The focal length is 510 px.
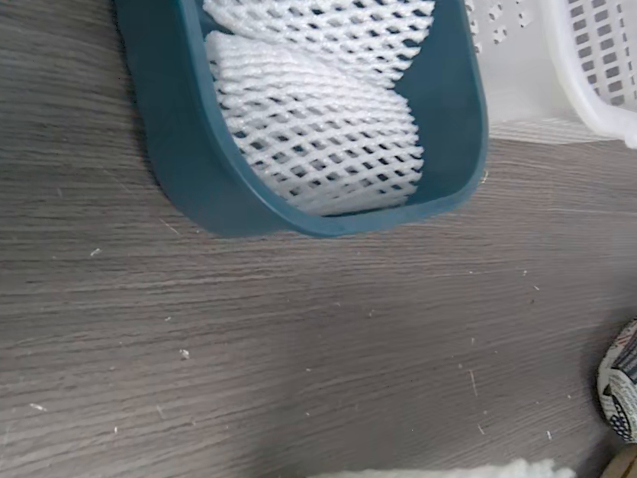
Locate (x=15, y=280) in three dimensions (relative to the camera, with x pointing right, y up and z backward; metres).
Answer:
(-0.105, -0.013, -0.160)

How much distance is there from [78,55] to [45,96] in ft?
0.076

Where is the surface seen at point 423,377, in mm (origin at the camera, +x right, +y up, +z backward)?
(56, -75, -307)

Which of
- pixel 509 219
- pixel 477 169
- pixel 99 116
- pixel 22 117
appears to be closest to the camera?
pixel 22 117

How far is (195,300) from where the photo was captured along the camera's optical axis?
210 mm

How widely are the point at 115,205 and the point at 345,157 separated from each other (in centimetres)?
9.7

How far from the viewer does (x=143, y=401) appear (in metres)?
0.185

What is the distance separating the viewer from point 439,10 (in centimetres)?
27.0

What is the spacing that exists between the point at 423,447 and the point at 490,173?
0.195 meters

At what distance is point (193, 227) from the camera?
217 millimetres

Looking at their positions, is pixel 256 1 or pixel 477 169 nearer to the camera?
pixel 256 1

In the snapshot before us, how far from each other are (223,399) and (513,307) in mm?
248

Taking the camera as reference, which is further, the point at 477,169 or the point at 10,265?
the point at 477,169

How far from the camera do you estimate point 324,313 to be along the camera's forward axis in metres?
0.262

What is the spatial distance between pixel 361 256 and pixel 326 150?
8.6cm

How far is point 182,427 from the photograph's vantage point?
0.638 ft

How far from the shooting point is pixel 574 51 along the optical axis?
0.242m

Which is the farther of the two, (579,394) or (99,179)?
(579,394)

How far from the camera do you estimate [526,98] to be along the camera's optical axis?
10.77 inches

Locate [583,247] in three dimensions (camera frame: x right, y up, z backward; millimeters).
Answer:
(215, -9, -491)

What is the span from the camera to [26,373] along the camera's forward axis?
15.7 cm

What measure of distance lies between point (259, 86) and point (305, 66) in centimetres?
2.7

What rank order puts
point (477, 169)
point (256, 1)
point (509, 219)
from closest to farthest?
point (256, 1)
point (477, 169)
point (509, 219)
